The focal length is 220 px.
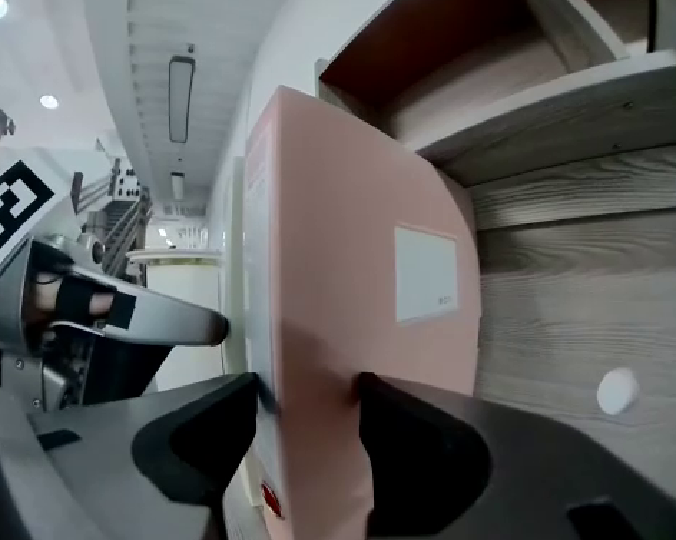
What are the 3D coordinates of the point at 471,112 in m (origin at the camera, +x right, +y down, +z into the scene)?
(0.184, -0.206, 0.233)

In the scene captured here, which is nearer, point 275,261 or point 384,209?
point 275,261

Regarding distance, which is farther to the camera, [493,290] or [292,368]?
[493,290]

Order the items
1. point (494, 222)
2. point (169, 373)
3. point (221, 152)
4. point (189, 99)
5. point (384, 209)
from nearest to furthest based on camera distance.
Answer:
point (384, 209) → point (494, 222) → point (169, 373) → point (189, 99) → point (221, 152)

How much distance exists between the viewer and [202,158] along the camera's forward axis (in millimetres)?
2729

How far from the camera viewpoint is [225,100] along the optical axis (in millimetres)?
1780

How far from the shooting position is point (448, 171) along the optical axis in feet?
0.64

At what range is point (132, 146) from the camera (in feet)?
6.52

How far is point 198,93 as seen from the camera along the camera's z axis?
1.58m

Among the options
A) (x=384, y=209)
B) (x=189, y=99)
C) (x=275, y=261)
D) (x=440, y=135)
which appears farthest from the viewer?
(x=189, y=99)

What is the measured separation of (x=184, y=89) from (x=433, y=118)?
81.73 inches

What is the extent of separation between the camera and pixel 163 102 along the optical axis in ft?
5.05

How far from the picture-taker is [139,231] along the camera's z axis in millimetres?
2814

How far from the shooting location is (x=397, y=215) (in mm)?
122

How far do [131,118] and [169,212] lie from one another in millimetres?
2452

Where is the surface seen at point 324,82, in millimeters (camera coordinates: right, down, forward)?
(-12, -303, 286)

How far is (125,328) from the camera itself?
7.6cm

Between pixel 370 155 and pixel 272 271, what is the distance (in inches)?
3.33

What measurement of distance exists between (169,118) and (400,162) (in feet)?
8.26

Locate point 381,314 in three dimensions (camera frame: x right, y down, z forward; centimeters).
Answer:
(2.3, 2.3, 11.0)

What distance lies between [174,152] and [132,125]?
30.94 inches

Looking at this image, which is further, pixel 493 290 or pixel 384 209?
pixel 493 290

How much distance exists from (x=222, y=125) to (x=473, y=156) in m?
3.01
